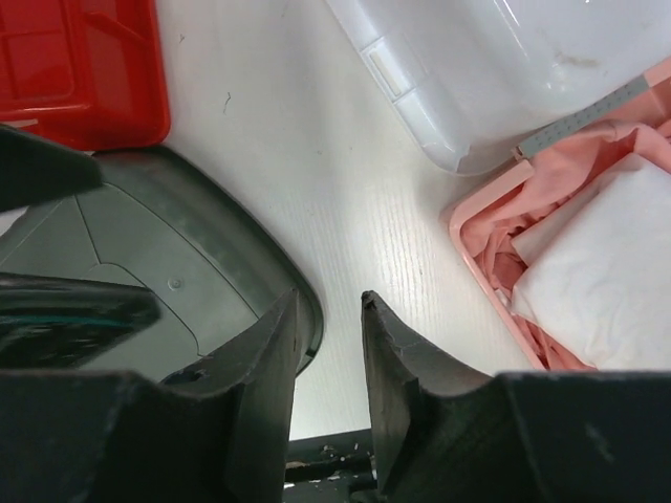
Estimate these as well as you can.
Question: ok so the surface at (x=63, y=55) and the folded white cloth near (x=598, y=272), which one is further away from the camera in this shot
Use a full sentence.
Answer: Comparing how far the surface at (x=63, y=55) and the folded white cloth near (x=598, y=272) are from the camera, the farther is the folded white cloth near (x=598, y=272).

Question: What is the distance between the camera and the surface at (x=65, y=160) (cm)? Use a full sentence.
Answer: The z-distance from the camera to the surface at (x=65, y=160) is 16.6 cm.

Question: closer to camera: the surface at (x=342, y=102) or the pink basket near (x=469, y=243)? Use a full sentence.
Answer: In the comparison between the surface at (x=342, y=102) and the pink basket near (x=469, y=243), the closer to the camera is the pink basket near (x=469, y=243).

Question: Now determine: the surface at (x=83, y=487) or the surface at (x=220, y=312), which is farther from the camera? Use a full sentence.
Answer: Of the surface at (x=83, y=487) and the surface at (x=220, y=312), the one with the larger depth is the surface at (x=220, y=312).

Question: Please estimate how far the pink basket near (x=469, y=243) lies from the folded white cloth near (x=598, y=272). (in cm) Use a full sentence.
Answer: The estimated distance from the folded white cloth near (x=598, y=272) to the pink basket near (x=469, y=243) is 9.1 cm.

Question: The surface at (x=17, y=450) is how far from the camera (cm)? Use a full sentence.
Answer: Along the camera's viewing axis, the surface at (x=17, y=450) is 3.1 cm out.

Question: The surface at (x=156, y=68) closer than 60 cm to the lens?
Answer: yes

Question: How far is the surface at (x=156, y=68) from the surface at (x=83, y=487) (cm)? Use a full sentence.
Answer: Taking depth into account, the surface at (x=156, y=68) and the surface at (x=83, y=487) are 33.5 cm apart.

